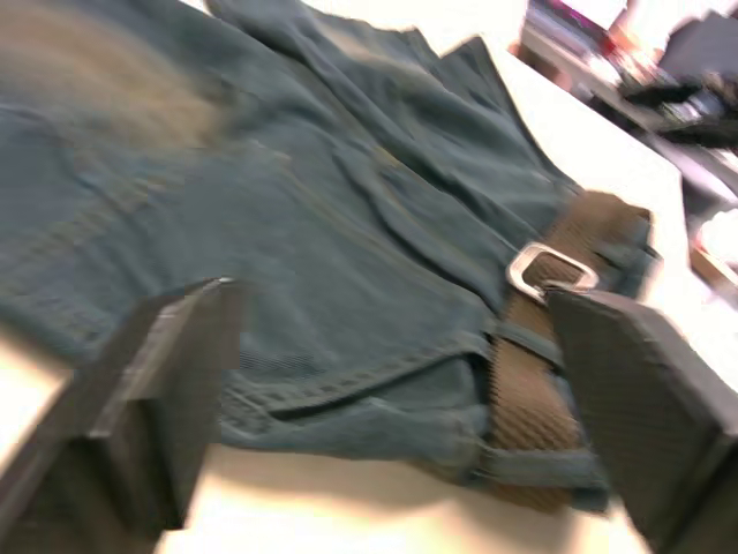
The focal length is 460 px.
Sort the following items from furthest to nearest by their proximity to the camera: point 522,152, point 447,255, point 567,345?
point 522,152 > point 447,255 > point 567,345

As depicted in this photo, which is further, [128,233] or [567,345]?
[128,233]

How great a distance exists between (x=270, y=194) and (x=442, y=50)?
1.114 feet

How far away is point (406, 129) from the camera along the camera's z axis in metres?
0.336

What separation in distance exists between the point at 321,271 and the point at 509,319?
0.098m

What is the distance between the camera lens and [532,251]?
27.4 centimetres

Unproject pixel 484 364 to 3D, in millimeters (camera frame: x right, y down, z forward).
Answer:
(56, 41, 207)

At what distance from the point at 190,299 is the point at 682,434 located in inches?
2.97

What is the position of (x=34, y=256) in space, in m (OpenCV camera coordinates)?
(-0.122, -0.007, 0.168)

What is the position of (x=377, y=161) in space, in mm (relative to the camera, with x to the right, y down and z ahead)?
(10, -75, 298)

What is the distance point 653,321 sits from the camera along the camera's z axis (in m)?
0.072

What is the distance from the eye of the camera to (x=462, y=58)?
1.408 feet

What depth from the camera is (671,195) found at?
50.8cm

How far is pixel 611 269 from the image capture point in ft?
0.923

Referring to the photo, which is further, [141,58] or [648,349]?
[141,58]

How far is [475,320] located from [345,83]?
203mm

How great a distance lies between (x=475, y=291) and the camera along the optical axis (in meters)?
0.251

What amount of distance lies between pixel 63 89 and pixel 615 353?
10.95 inches

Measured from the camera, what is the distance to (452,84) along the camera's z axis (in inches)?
16.03

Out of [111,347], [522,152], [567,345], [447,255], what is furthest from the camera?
[522,152]

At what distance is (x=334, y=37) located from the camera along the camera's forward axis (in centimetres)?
36.8

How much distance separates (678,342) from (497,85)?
414 millimetres

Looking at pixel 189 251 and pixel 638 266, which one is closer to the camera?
pixel 189 251
